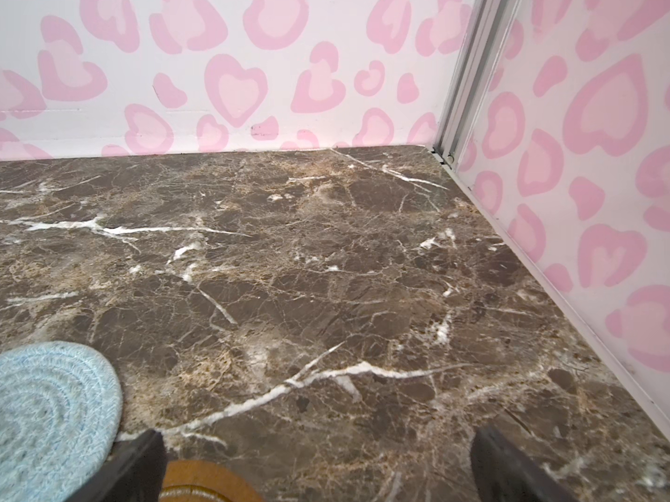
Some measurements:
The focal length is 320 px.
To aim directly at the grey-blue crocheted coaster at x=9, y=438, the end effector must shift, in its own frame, down.
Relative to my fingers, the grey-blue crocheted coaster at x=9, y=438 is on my left.
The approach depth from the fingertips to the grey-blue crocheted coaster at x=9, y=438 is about 4.5 centimeters.
